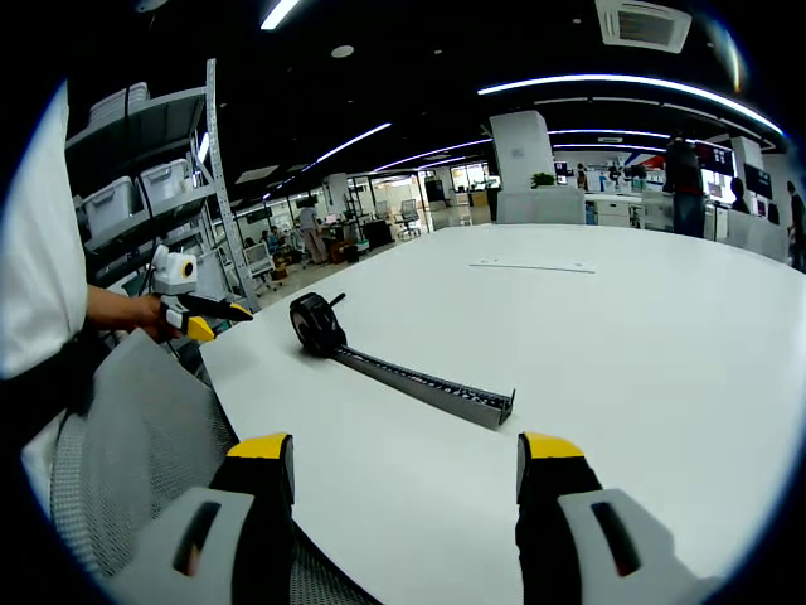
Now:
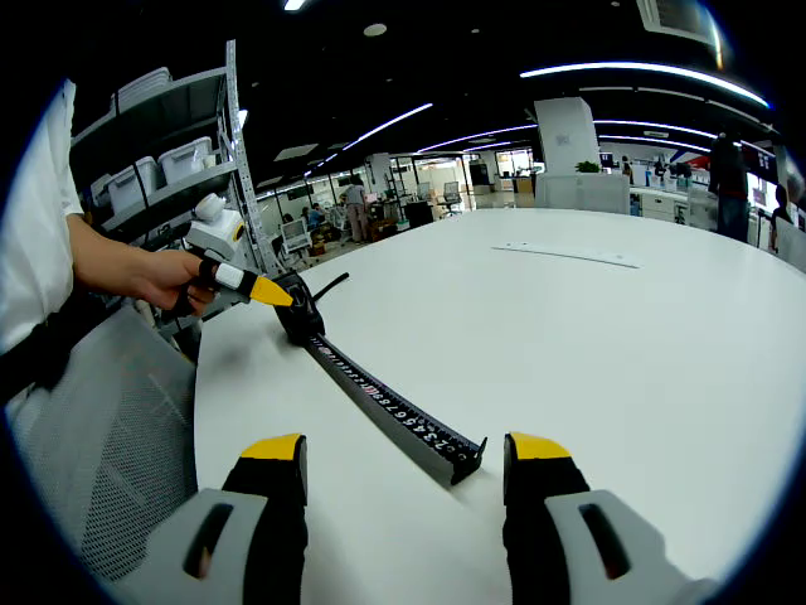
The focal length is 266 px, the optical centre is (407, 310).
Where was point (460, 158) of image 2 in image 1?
[415, 175]
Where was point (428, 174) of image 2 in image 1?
[384, 193]
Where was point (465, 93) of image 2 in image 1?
[422, 112]
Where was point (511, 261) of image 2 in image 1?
[489, 275]
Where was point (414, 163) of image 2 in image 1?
[371, 182]
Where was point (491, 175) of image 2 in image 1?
[447, 191]
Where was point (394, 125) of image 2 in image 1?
[353, 145]
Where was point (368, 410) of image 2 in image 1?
[418, 394]
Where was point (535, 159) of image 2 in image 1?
[490, 172]
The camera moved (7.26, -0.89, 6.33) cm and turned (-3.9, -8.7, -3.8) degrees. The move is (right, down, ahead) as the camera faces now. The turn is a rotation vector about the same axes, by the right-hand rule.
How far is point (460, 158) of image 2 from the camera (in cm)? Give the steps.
In image 1: (415, 175)
Lens distortion: too large to triangulate
Depth: about 512.7 cm
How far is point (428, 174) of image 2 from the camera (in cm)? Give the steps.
In image 1: (384, 193)
Lens distortion: too large to triangulate
Depth: about 524.9 cm
